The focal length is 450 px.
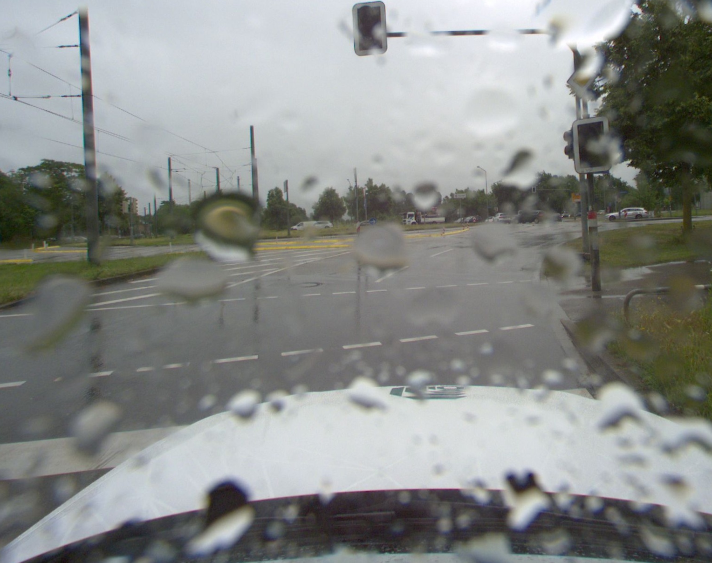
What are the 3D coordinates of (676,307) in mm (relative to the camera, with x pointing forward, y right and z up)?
(4662, 3573, -303)

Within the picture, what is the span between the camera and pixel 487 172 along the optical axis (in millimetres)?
42692

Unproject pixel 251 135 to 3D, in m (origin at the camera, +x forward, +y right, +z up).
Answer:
(35.27, -7.84, 11.26)

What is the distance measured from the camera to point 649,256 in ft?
39.9

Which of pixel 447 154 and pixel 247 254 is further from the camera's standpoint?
pixel 447 154

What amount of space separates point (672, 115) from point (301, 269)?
41.2 ft

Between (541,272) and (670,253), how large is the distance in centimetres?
515

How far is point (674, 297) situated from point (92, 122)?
17065 mm

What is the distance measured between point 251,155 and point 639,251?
2900 cm

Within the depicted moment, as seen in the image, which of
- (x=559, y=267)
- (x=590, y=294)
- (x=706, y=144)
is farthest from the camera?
(x=706, y=144)

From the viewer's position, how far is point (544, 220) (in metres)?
53.1

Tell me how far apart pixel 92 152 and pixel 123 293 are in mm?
7800

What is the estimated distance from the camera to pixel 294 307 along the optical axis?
7906mm

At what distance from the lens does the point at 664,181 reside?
20.2 metres

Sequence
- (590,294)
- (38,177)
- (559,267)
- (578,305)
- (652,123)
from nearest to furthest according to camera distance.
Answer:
(578,305) < (590,294) < (559,267) < (652,123) < (38,177)

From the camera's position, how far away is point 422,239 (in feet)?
82.2

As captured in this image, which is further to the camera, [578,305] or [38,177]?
[38,177]

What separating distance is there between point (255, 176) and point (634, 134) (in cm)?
2789

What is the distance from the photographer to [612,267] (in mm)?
10546

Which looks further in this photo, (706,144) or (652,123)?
(706,144)

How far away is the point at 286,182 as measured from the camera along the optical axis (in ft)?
107

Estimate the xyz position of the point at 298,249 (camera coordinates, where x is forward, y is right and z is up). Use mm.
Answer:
(21718, -2509, 1586)

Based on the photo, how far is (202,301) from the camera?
916 cm
